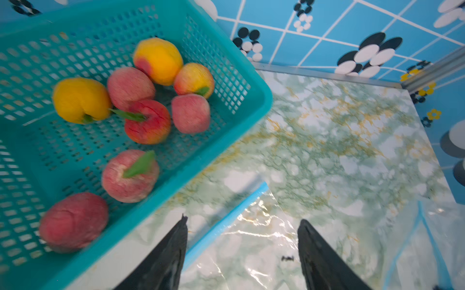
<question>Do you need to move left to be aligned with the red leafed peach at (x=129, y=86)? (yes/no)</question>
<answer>Yes.</answer>
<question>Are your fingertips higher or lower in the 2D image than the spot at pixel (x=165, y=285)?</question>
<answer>Higher.</answer>
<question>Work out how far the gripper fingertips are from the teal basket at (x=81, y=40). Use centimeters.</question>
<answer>33.6 cm.</answer>
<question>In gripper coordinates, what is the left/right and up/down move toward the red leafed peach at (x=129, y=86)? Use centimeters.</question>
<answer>Left by 16.7 cm, up by 4.1 cm.</answer>
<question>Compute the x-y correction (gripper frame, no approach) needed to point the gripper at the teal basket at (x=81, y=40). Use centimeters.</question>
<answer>Left by 23.8 cm, up by 9.8 cm.</answer>
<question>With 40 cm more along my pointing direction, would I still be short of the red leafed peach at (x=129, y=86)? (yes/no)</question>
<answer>No.</answer>
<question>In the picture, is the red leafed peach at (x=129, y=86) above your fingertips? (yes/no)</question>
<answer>Yes.</answer>
